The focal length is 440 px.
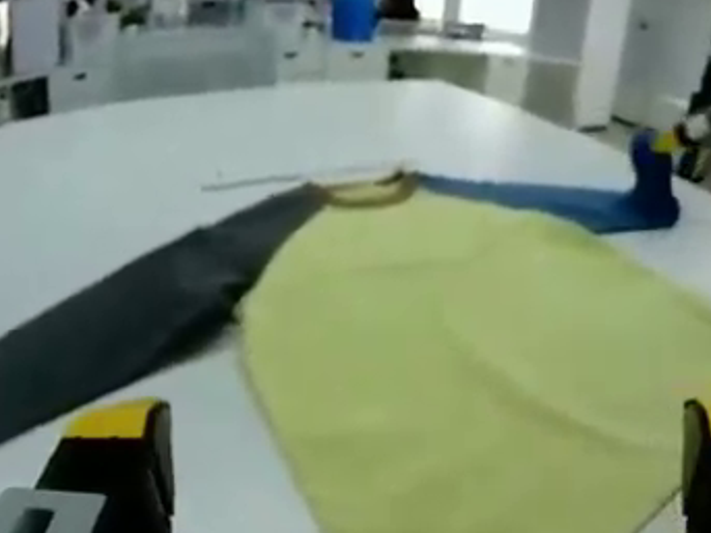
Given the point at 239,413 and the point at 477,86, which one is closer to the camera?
the point at 239,413

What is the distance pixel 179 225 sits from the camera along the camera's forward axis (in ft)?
1.375

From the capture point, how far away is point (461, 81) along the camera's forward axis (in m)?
3.014

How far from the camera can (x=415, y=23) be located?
354.0 centimetres

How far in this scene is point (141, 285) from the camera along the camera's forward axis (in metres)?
0.329

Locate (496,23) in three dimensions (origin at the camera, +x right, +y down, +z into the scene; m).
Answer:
(1.689, -3.021, 4.689)

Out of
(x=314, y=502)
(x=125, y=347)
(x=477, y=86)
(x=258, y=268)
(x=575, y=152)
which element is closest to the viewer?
(x=314, y=502)

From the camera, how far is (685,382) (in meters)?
0.236

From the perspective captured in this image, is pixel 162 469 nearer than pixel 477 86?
Yes

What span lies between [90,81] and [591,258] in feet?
7.633

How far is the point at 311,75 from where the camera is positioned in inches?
90.33

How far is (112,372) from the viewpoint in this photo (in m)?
0.250

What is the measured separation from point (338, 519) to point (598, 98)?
457.9cm

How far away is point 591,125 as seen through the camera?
3.788 meters

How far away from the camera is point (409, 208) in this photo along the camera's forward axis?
450mm

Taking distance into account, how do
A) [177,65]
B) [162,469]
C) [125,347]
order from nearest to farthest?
1. [162,469]
2. [125,347]
3. [177,65]

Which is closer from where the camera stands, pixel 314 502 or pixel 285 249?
pixel 314 502

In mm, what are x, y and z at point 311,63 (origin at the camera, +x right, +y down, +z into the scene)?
(-271, -1116, 2265)

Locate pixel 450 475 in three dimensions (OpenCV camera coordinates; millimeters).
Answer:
(44, 107, 201)

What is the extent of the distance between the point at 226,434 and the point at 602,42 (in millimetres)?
4551

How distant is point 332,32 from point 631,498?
288.1 cm

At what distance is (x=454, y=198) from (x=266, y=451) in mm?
347

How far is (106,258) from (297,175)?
25.8cm
